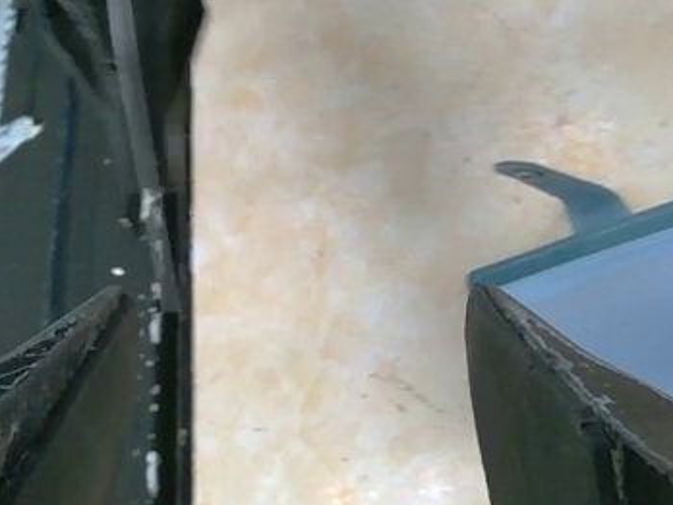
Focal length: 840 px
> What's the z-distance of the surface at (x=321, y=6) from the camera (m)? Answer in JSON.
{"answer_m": 0.408}
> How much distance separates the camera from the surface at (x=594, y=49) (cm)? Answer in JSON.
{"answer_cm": 33.7}
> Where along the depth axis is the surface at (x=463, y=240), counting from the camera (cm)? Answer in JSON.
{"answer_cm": 33.4}
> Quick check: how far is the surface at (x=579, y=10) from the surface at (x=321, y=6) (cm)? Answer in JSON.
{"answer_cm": 12.7}
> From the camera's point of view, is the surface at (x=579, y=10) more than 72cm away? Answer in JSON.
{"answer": false}
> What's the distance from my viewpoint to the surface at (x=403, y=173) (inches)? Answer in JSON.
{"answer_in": 14.0}
